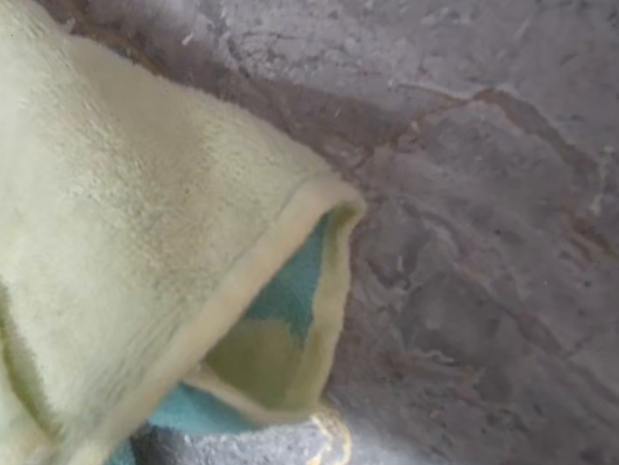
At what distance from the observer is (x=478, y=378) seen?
0.447 ft

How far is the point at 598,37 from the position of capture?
0.411 feet

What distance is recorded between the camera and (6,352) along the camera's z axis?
4.35 inches

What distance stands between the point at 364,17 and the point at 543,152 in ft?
0.14

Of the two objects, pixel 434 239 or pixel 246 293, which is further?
pixel 434 239

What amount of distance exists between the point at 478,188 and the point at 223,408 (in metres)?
0.07

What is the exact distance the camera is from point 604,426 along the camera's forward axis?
135mm

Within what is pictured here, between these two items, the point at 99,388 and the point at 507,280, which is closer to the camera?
the point at 99,388

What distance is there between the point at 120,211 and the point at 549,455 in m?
0.10

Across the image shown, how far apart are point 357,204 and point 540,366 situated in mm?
47

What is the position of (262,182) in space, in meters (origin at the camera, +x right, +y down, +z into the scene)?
(-0.009, -0.009, 0.110)

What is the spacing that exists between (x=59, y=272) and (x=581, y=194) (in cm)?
10.0

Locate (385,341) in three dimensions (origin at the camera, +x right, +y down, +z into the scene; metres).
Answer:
(0.014, 0.021, 0.137)

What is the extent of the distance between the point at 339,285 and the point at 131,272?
46 millimetres

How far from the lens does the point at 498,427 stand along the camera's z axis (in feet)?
0.45

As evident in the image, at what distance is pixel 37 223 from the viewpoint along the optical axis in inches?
4.26

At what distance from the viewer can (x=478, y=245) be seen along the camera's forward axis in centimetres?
13.3

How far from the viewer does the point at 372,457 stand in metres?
0.14

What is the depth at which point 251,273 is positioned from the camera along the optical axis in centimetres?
10.6

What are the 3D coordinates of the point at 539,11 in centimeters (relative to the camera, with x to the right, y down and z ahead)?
(4.0, -3.9, 12.5)
